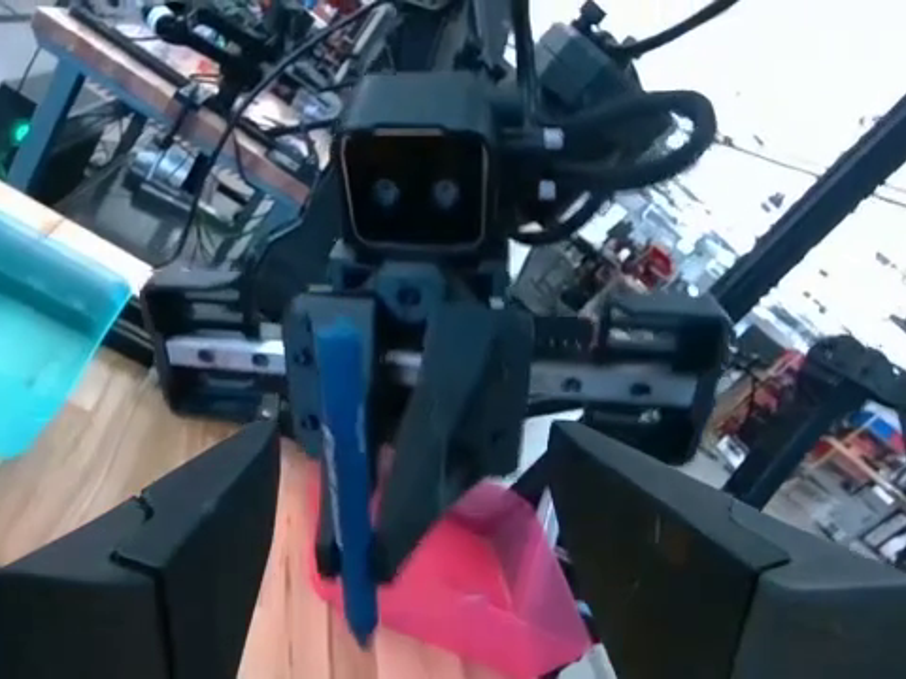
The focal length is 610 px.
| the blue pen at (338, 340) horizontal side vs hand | left |
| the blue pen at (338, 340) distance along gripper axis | 14 millimeters |
